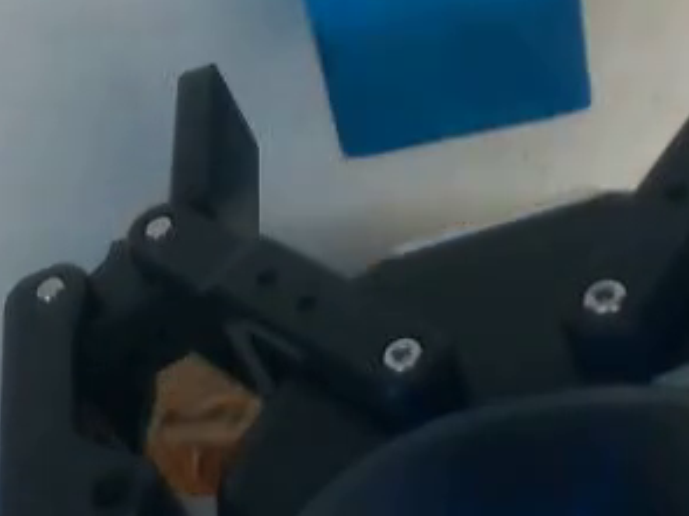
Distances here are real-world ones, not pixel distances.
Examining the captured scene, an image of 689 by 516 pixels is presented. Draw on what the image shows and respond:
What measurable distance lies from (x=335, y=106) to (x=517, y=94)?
0.111 ft

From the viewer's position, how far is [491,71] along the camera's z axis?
0.259 meters

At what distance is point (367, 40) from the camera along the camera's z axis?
0.833ft

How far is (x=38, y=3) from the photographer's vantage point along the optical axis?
306mm

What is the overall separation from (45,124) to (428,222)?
3.75 inches

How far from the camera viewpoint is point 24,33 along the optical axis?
1.018 ft

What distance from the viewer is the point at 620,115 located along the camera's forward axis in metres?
0.330

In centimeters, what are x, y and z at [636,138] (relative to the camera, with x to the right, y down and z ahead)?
(6.8, -2.8, 33.4)

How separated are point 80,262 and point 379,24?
0.427ft

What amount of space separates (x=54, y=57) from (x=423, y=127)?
9.5 centimetres

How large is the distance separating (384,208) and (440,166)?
1.8 centimetres

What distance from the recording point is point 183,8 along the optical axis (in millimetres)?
308

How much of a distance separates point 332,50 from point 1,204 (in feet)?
0.392

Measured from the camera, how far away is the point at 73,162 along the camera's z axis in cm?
33.2

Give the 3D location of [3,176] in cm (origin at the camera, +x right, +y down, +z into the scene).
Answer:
(-8.1, -1.9, 33.4)

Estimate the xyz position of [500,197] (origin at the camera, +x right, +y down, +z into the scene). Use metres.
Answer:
(0.038, -0.015, 0.344)

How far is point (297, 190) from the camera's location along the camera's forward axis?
34.0 centimetres

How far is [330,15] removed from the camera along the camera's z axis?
25.0 cm
